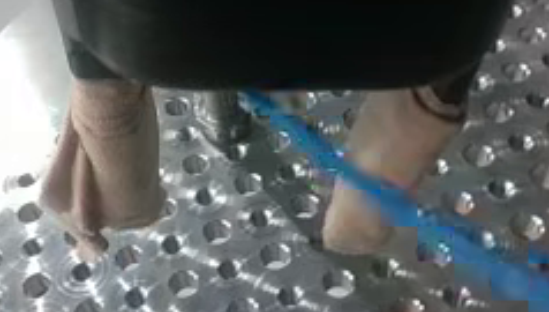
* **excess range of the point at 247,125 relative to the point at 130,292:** 36 millimetres.
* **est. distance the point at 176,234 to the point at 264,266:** 29 millimetres.
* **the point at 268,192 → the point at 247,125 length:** 28 millimetres.
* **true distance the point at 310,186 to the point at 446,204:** 40 millimetres.
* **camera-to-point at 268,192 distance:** 219 millimetres.
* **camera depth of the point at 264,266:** 203 millimetres.
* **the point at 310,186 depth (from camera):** 220 millimetres.
